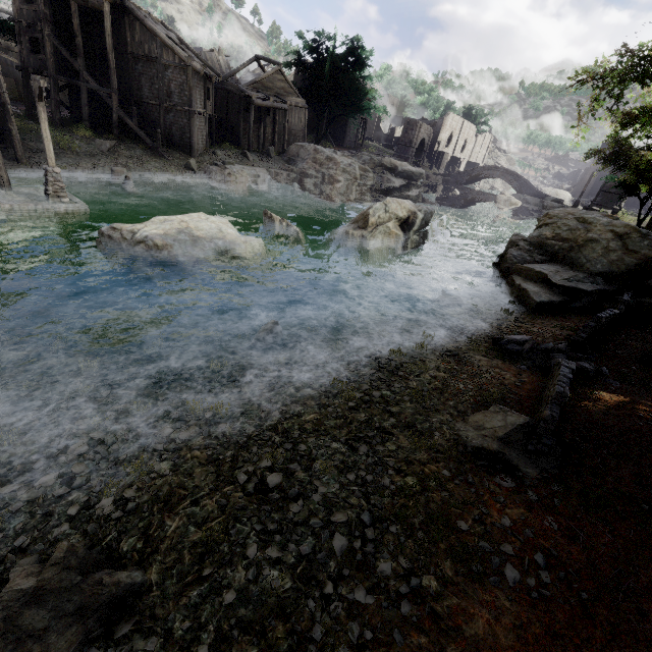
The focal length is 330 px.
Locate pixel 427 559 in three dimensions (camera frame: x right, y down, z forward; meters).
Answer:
(1.24, 2.87, 4.00)

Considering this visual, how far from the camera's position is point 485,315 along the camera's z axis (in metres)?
12.7

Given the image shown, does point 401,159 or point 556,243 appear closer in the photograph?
point 556,243

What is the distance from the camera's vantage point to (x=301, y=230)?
18344mm

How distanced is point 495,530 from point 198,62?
3543 cm

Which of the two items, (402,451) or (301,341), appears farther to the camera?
(301,341)

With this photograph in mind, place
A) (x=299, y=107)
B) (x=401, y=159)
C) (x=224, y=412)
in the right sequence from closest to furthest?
1. (x=224, y=412)
2. (x=299, y=107)
3. (x=401, y=159)

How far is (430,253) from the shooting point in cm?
2294

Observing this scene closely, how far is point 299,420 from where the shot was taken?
255 inches

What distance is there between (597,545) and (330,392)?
484 cm

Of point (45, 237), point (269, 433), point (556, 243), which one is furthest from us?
point (556, 243)

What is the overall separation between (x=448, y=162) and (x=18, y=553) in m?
82.8

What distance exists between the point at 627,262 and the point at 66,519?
1990 centimetres

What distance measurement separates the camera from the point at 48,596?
3371 mm

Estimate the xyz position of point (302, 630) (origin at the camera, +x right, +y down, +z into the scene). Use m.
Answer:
(-0.25, 3.14, 3.37)

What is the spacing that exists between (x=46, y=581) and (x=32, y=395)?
4.98m

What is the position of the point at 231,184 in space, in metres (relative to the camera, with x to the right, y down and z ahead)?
(-7.81, -11.69, 27.02)

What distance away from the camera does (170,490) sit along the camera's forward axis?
16.2 feet

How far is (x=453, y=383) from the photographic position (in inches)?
309

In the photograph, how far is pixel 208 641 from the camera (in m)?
3.29

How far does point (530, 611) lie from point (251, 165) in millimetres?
35268

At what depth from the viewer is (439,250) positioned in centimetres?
2375
